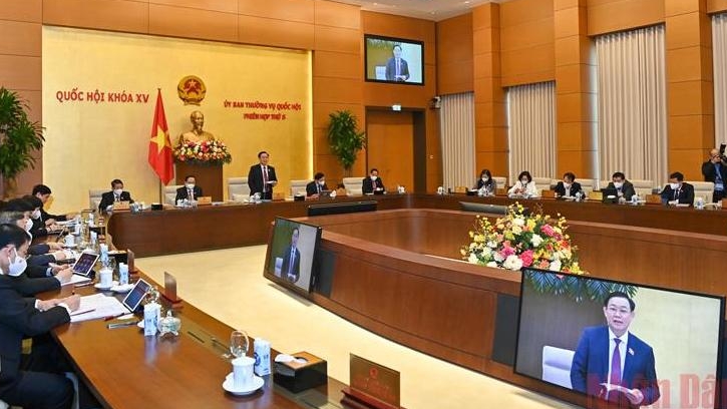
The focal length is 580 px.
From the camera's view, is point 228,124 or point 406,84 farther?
point 406,84

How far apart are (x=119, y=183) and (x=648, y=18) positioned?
843cm

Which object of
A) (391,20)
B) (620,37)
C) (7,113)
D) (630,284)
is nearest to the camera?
(630,284)

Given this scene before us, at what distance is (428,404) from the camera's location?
302 cm

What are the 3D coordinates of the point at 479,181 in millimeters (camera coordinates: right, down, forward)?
(1877, -365, 9476)

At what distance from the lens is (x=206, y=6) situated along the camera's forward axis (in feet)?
32.9

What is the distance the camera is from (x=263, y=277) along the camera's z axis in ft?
19.7

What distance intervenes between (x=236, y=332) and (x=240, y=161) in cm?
882

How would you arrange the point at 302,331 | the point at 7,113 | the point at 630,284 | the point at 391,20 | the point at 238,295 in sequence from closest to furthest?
the point at 630,284 → the point at 302,331 → the point at 238,295 → the point at 7,113 → the point at 391,20

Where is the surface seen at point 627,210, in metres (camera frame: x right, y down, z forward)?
(2.91, 0.06, 6.51)

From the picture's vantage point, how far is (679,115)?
8882 mm

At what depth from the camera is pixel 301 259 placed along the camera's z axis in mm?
5155

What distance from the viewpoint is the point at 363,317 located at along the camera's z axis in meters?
4.32

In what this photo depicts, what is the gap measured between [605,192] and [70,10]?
26.5ft

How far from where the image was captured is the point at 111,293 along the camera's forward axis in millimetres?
3174

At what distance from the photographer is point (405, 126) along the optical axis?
13768mm

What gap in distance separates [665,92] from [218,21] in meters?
7.53

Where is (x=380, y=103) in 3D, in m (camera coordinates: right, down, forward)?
(0.37, -2.20, 12.75)

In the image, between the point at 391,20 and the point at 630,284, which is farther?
the point at 391,20

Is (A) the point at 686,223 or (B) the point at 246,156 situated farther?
(B) the point at 246,156

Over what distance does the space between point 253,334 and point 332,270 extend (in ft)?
2.97

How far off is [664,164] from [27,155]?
9706mm

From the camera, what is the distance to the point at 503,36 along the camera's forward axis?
11.8 meters
